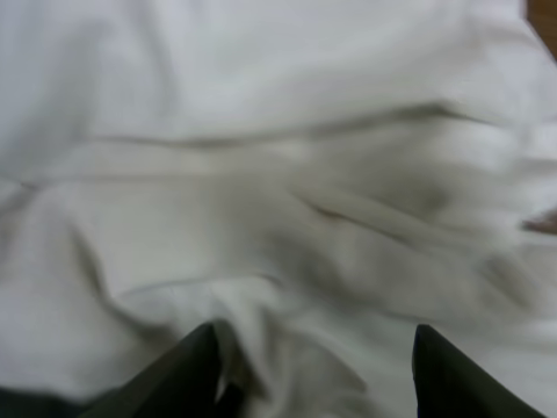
(1) Right or left: which way to slide the gripper toward the white cloth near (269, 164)?
Solution: left
(2) Along the gripper's forward direction, how far do the fingertips have left to the white cloth? [centimeters] Digits only.
Solution: 4.7
(3) From the end effector's own viewpoint, up or down to point at the white cloth?
Solution: up
